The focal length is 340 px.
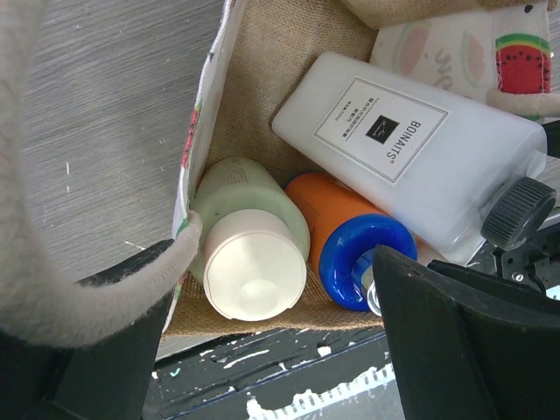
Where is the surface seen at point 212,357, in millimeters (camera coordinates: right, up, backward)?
(-69, -149, -348)

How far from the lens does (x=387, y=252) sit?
0.14 metres

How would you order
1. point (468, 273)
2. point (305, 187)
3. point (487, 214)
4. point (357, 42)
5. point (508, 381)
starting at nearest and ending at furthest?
point (508, 381) < point (468, 273) < point (487, 214) < point (305, 187) < point (357, 42)

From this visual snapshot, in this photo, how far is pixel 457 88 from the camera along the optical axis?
21.1 centimetres

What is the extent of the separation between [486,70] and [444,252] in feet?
0.35

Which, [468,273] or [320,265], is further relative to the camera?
[320,265]

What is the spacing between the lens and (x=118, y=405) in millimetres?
97

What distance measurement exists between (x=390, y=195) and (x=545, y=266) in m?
0.30

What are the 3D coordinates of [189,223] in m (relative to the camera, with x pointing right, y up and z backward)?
(-0.040, -0.005, -0.150)

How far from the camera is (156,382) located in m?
0.35

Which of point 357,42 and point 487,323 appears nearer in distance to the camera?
point 487,323

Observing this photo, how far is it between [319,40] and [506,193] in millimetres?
187

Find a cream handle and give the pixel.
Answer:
[53, 290]

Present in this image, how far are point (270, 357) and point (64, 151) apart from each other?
27.2 centimetres

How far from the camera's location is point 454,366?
0.08 m

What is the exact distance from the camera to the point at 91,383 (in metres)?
0.08

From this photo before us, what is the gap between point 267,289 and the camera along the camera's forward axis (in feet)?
0.51

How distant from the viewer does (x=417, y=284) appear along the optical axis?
4.08 inches
